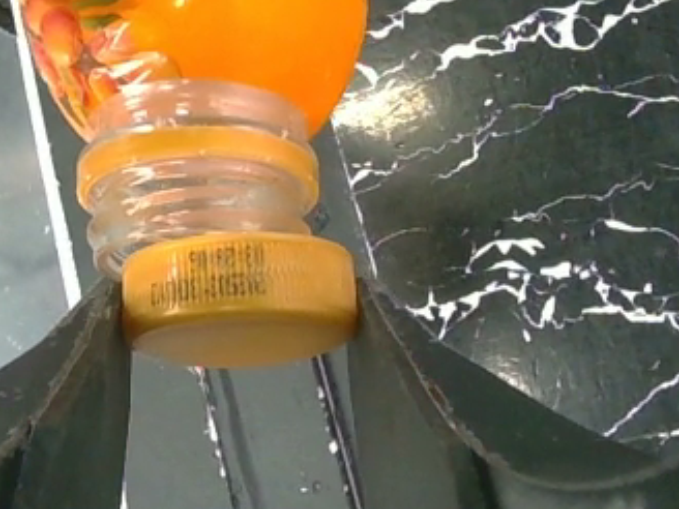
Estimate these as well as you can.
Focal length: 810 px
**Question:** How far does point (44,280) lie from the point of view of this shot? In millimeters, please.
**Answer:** 456mm

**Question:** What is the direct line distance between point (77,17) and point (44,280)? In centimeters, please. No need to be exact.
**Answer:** 36cm

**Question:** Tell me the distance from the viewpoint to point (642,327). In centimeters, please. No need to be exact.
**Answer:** 41cm

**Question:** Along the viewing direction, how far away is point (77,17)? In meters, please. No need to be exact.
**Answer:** 0.13m

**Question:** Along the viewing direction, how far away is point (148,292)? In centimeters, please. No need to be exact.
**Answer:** 12cm

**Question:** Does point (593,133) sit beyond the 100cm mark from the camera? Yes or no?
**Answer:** no

